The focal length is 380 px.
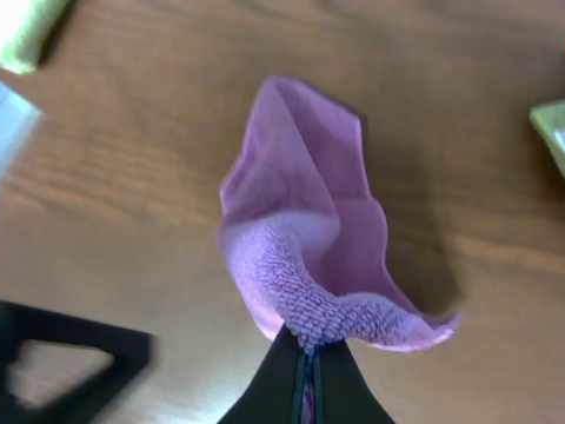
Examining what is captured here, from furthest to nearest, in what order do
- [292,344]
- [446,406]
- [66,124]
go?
[66,124] → [446,406] → [292,344]

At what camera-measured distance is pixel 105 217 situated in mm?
352

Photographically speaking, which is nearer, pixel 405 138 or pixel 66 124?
pixel 405 138

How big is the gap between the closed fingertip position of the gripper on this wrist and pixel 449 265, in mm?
240

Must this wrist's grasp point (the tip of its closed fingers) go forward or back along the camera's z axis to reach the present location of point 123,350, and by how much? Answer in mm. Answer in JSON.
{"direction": "forward", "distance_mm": 60}

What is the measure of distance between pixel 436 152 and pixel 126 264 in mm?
284

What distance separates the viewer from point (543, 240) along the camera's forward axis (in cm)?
29.1

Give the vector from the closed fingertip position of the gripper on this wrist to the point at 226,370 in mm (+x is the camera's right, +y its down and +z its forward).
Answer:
(-50, 91, 211)

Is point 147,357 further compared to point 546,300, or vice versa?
point 546,300

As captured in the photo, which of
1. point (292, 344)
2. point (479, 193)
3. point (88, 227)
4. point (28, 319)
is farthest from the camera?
point (88, 227)

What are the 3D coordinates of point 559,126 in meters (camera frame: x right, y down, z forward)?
(0.226, -0.070, 0.294)

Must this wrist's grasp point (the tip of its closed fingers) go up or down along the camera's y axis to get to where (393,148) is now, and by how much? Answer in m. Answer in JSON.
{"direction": "up", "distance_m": 0.089}

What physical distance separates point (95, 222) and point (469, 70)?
0.36 meters

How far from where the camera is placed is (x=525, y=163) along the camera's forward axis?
30.7 centimetres

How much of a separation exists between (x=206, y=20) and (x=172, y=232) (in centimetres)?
21.5

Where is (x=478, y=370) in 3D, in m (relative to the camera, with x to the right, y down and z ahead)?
(0.148, 0.120, 0.278)

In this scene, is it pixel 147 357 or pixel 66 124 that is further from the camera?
pixel 66 124

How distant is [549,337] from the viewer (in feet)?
0.90

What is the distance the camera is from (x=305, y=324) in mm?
85

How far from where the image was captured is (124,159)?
0.36 meters

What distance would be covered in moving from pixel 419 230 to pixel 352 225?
0.06 m

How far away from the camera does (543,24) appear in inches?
13.09

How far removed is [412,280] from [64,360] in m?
0.29

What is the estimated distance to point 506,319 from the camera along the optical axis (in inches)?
11.12

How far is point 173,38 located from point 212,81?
6.7cm

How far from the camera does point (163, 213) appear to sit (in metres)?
0.34

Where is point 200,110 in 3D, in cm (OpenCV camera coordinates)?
(-7.6, -9.5, 36.3)
